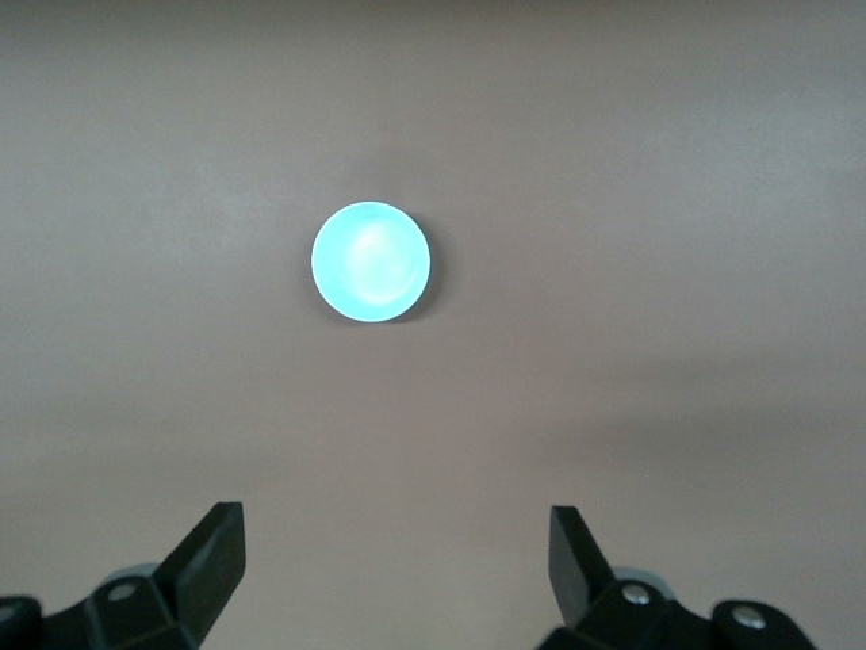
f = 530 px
Question: how much distance between gripper fingers and the blue bowl @ (x=372, y=263)
a) 427 millimetres
b) 672 millimetres
Answer: a) 427 millimetres

